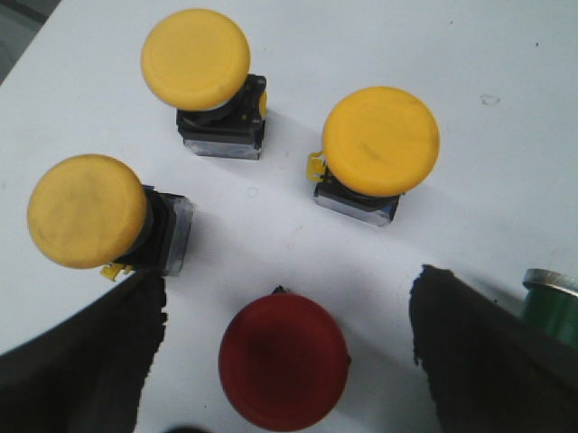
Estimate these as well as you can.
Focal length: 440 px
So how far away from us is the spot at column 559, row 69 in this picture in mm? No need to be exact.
about 227 mm
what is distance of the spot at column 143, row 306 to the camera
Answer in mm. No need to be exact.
about 110 mm
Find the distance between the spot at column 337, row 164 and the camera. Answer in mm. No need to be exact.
about 144 mm
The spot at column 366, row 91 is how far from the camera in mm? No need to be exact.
about 150 mm
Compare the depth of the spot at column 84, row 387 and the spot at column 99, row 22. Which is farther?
the spot at column 99, row 22
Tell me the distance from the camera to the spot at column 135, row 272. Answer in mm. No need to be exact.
about 116 mm
